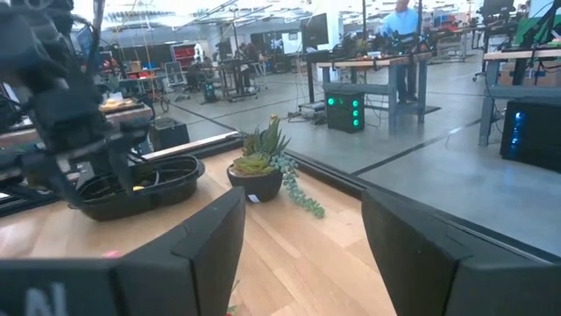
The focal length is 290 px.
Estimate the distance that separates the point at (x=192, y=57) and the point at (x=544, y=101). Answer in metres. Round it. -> Approximately 4.17 metres.
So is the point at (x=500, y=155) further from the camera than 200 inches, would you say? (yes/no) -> No.
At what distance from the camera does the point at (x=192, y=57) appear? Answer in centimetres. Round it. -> Approximately 438 centimetres.
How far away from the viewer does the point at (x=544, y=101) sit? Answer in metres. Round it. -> Approximately 2.03 metres.
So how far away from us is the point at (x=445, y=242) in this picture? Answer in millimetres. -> Approximately 64 millimetres.
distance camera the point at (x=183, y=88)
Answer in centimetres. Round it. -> Approximately 442 centimetres.
